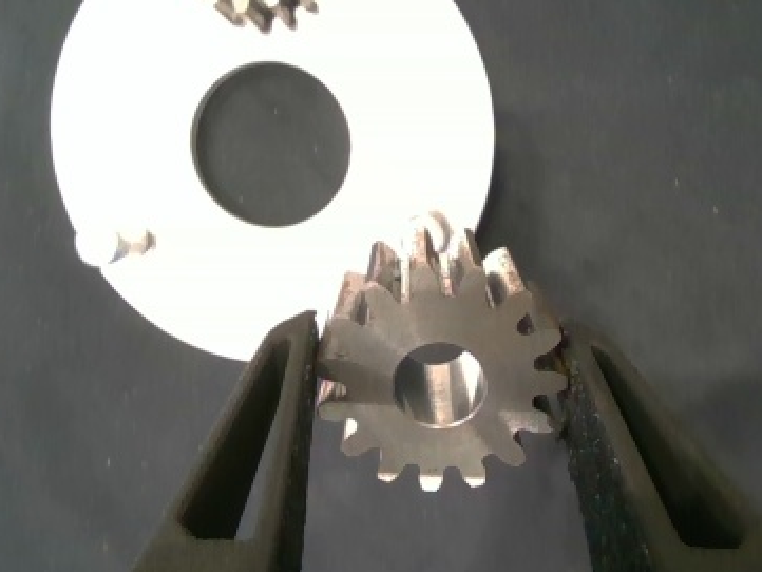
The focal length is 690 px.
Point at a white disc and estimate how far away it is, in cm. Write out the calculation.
Position in the image: (231, 275)
Edge pixels: (55, 169), (490, 169)
Size in pixels = 490 - 55 = 435 px
True size: about 13.8 cm
Depth = focal length * true size / size in pixels = 690 * 13.8 / 435 = 21.9 cm
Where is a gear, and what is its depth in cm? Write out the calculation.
Position in the image: (442, 330)
Edge pixels: (369, 269), (498, 457)
Size in pixels = sqrt((498 - 369)^2 + (457 - 269)^2) = 228 px
True size: about 3.9 cm
Depth = focal length * true size / size in pixels = 690 * 3.9 / 228 = 11.8 cm
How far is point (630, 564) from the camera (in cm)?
8.4
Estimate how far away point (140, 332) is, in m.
0.235
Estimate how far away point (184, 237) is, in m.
0.221
